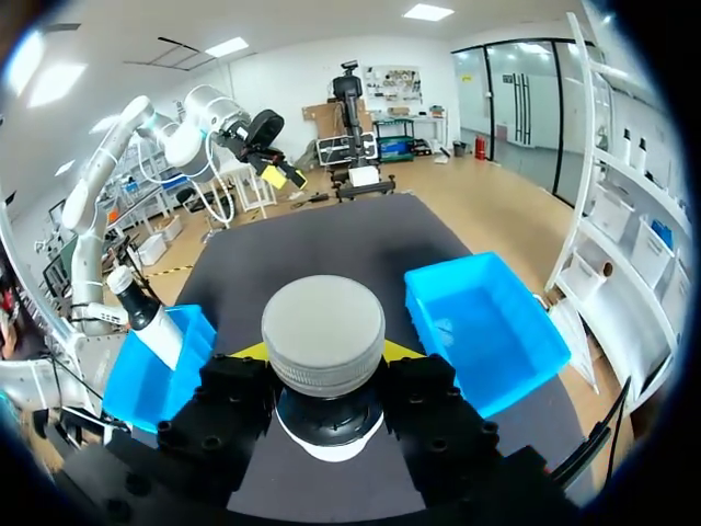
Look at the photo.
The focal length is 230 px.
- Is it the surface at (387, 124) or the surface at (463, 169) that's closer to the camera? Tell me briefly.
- The nearer one is the surface at (463, 169).
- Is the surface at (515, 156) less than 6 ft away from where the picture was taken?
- no
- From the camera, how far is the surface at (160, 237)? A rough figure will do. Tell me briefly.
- I'd say 7 ft.
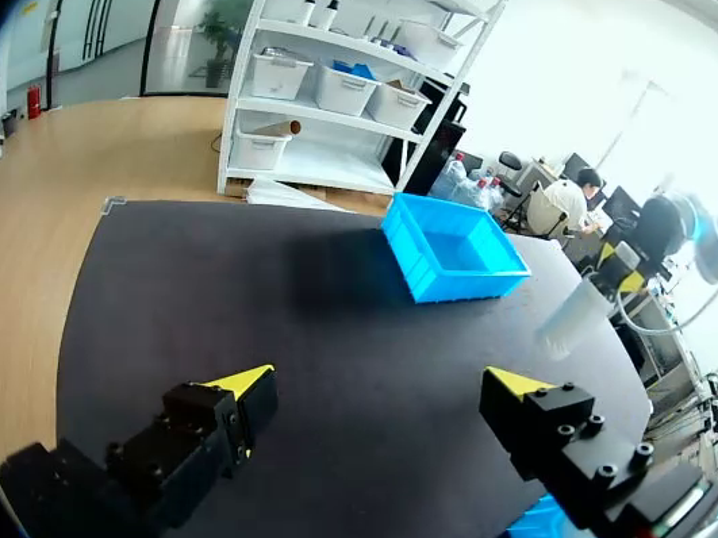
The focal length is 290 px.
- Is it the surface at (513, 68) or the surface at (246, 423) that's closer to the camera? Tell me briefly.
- The nearer one is the surface at (246, 423).
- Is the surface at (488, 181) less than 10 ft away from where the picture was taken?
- yes
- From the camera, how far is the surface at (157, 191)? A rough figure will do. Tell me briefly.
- I'd say 4 ft.
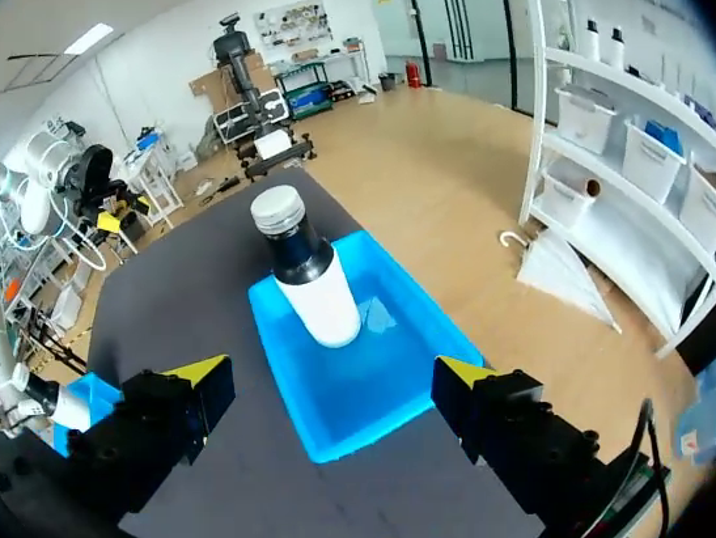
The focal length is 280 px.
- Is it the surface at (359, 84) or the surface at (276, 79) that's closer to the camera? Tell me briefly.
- The nearer one is the surface at (276, 79).
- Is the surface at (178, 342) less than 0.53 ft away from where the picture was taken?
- no
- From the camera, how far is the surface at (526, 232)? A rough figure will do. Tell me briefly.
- I'd say 4 ft.
